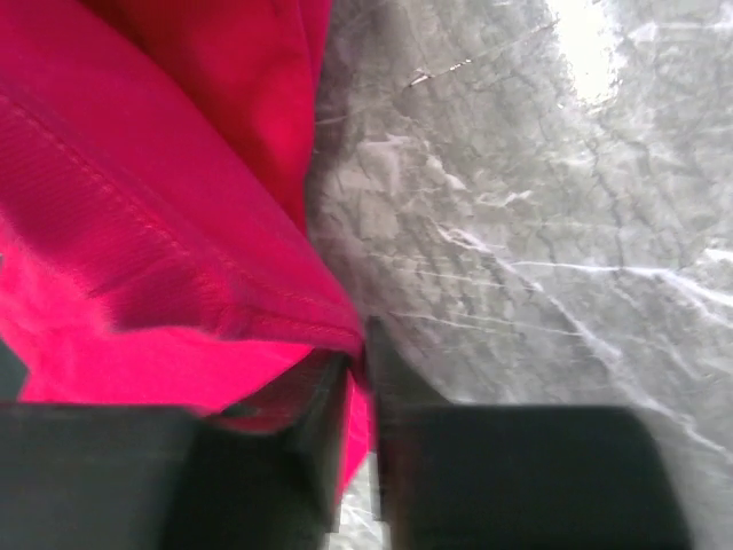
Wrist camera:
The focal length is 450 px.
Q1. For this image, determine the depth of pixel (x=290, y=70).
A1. 160 millimetres

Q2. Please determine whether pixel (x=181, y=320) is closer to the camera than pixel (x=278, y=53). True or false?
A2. true

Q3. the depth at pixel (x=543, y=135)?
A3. 158 millimetres

